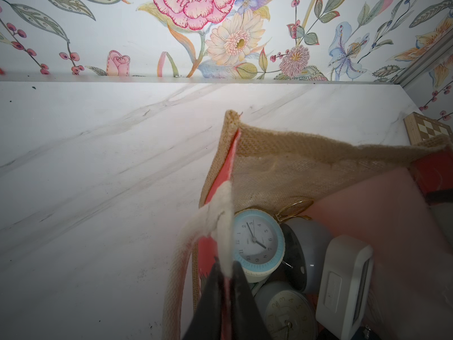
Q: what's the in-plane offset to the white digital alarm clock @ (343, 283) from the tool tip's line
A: Aiming the tool tip at the white digital alarm clock @ (343, 283) without moving forward requires 10.4 cm right and 7.7 cm down.
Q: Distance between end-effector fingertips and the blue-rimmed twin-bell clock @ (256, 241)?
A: From the fingertips, the distance to the blue-rimmed twin-bell clock @ (256, 241) comes to 16.5 cm.
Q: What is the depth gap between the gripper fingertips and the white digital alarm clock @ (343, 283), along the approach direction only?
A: Depth-wise, along the approach, the white digital alarm clock @ (343, 283) lies in front of the fingers by 4.6 cm.
